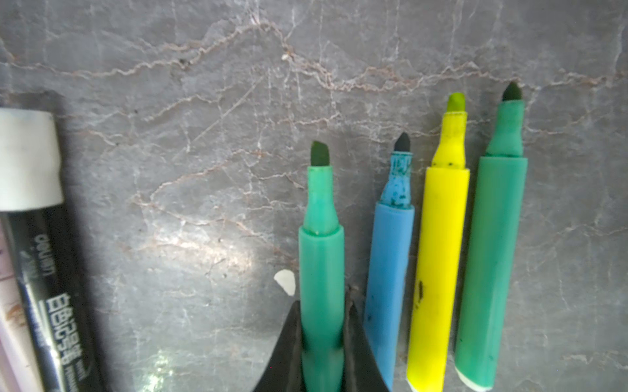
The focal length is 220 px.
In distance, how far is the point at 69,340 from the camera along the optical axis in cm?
8.5

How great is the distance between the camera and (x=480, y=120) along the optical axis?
0.092 metres

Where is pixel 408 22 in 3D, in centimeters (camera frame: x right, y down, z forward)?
(3.2, -5.9, 8.4)

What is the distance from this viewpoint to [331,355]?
3.00 inches

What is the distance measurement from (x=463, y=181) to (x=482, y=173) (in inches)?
0.53

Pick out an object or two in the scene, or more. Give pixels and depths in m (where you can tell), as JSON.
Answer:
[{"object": "small white chip", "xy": [285, 282], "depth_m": 0.099}, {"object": "white cylindrical cap", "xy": [28, 159]}, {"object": "teal marker", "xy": [321, 265]}]

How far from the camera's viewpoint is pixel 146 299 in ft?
0.314

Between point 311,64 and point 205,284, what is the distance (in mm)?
96

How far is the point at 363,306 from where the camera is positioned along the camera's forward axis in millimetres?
103

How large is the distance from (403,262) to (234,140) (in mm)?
79

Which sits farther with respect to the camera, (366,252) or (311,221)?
(366,252)

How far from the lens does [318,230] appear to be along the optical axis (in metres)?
0.071

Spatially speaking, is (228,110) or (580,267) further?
(580,267)

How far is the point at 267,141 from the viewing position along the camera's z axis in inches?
3.47

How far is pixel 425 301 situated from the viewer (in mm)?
92

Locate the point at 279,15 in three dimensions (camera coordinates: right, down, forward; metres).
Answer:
(-0.016, -0.059, 0.081)

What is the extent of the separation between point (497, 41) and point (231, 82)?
0.104 m
